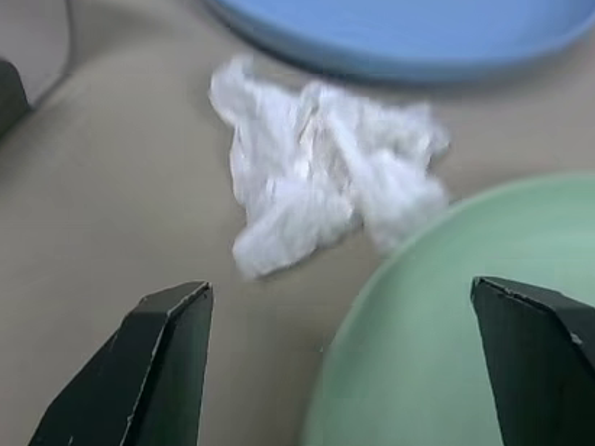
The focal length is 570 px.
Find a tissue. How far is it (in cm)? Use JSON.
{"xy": [329, 162], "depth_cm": 16.5}
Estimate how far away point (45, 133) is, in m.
0.180
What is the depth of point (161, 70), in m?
0.204
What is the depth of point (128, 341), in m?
0.074
